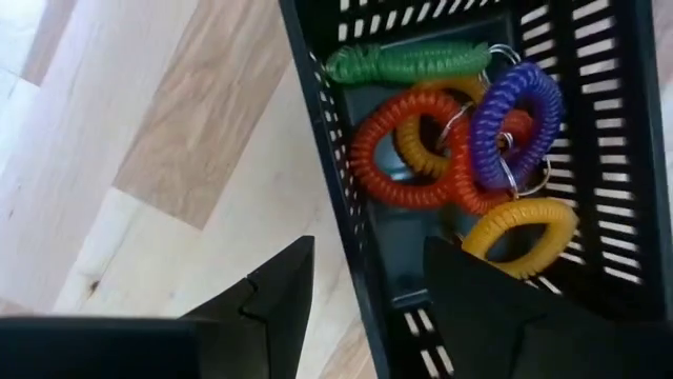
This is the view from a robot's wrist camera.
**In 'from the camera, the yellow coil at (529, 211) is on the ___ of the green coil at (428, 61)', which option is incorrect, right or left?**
Left.

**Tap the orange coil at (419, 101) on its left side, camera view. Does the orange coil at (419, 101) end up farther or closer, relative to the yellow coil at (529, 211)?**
Closer.

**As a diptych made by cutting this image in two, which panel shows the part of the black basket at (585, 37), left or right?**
Right.

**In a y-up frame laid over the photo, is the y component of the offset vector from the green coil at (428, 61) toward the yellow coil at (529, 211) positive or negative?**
Negative.

